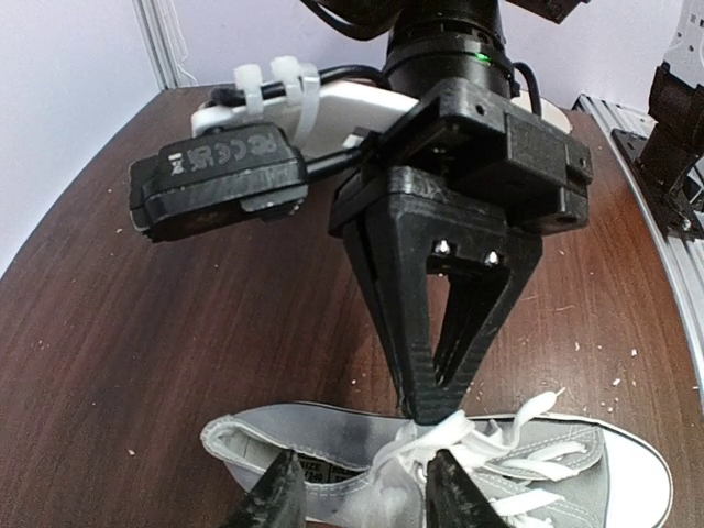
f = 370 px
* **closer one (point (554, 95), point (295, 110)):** point (295, 110)
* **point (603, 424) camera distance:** 0.17 meters
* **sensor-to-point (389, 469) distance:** 0.12 meters
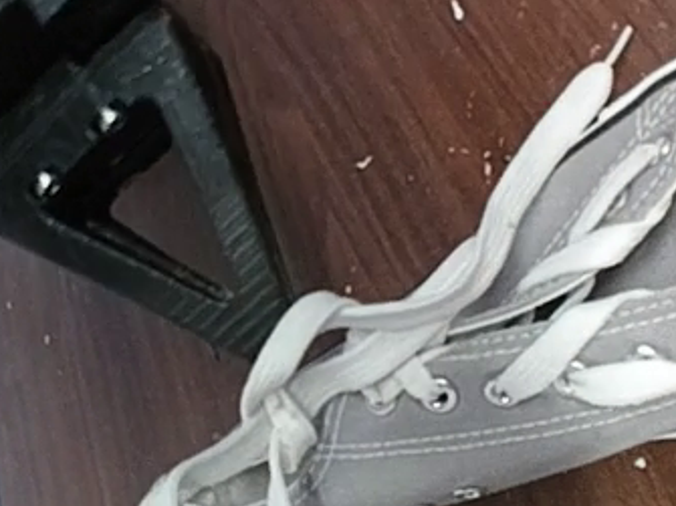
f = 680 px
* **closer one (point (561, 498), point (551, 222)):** point (551, 222)
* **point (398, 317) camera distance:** 0.16 meters
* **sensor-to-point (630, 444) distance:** 0.15 meters
